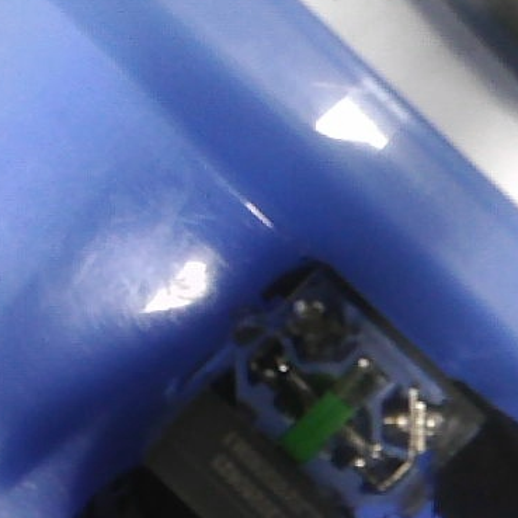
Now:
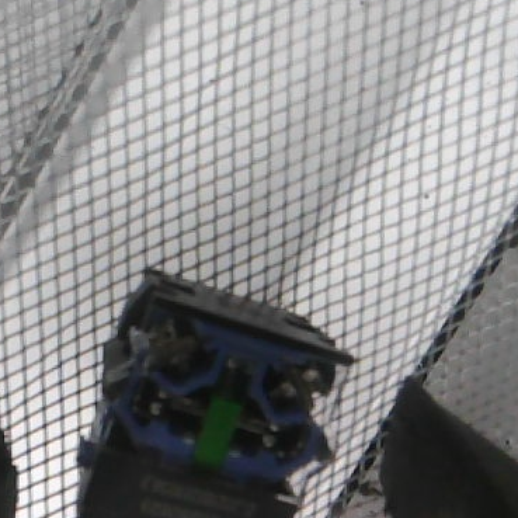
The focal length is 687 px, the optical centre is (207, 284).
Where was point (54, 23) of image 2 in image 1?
out of view
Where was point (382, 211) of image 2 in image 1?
out of view
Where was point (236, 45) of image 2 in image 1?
out of view
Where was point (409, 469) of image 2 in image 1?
on the gripper
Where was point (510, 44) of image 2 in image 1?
out of view
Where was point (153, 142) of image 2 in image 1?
out of view
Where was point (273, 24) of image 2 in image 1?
out of view
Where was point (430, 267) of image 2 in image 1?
out of view
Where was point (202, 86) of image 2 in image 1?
out of view
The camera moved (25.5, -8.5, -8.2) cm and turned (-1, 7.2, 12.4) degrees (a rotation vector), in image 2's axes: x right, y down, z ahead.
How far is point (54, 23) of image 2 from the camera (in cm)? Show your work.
In image 1: out of view, so can't triangulate
Depth by eye: about 20.1 cm
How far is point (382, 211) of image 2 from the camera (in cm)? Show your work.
In image 1: out of view, so can't triangulate
Depth by eye: about 21.4 cm
